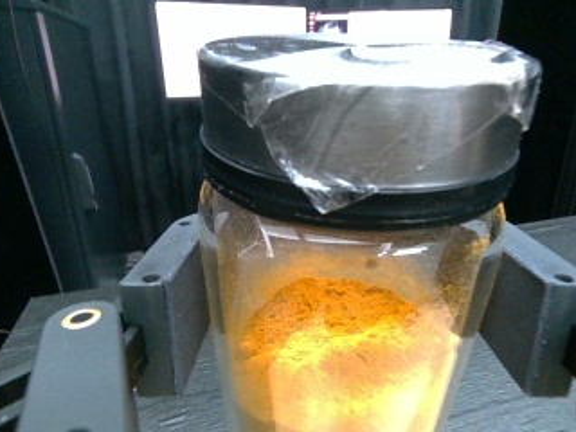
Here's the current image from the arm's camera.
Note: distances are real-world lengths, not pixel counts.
How much distance lies between the spot at (45, 159) and the spot at (119, 234), point to point? Use a full sentence.
The segment joining the spot at (45, 159) and the spot at (119, 234) has a length of 0.70m.
From the camera's point of view, how much farther is the spot at (45, 159) than the spot at (152, 333)? Use a full sentence.
Measured from the camera, the spot at (45, 159) sits behind the spot at (152, 333) by 1.18m.
Can you tell how far the spot at (42, 209) is from the camera? Use a full sentence.
The range from the camera to the spot at (42, 209) is 1.27m.
I want to know how far the spot at (119, 234) is from the camera. Use a full sentence.
From where the picture was taken, the spot at (119, 234) is about 1.90m away.
